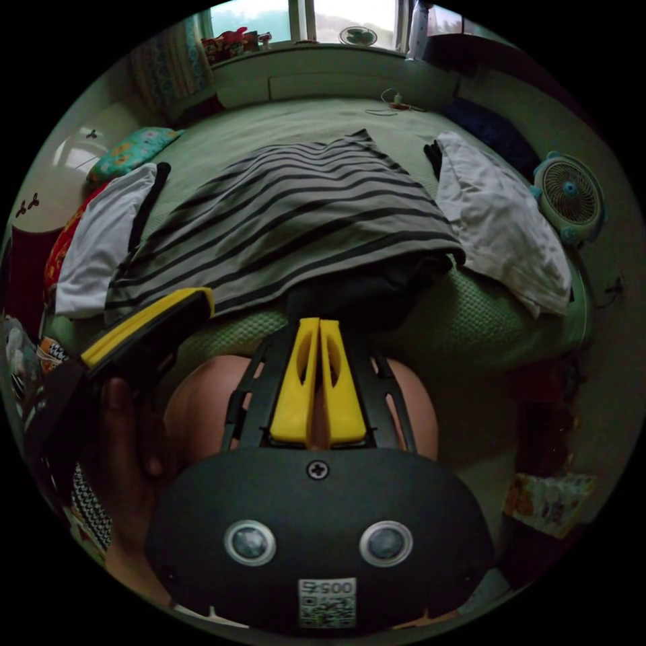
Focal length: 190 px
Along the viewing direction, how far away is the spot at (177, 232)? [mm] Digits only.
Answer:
270
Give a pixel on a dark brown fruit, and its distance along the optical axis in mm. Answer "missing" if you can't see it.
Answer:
missing
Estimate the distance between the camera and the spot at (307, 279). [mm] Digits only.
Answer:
199
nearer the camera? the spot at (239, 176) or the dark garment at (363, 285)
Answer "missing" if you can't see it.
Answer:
dark garment at (363, 285)
